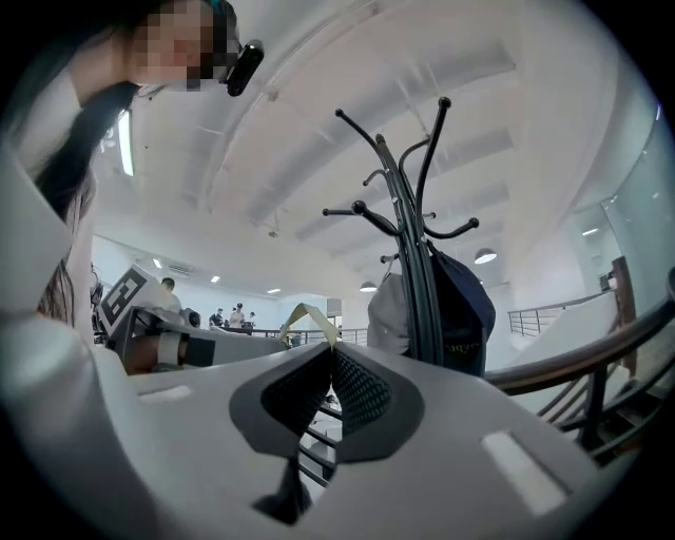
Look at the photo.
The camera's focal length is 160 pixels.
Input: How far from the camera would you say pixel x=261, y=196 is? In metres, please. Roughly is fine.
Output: Roughly 2.9 m
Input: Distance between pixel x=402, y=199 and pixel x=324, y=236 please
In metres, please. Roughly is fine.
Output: Roughly 4.1 m
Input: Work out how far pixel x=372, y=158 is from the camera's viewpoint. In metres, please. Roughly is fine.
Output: Roughly 2.3 m
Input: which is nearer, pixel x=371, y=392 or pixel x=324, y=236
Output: Pixel x=371, y=392
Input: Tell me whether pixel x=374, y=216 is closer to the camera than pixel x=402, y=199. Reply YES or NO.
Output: YES
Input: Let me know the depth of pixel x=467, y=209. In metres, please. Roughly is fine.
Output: Roughly 2.8 m
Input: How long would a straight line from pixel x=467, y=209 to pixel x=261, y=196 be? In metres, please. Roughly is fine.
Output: Roughly 4.4 m
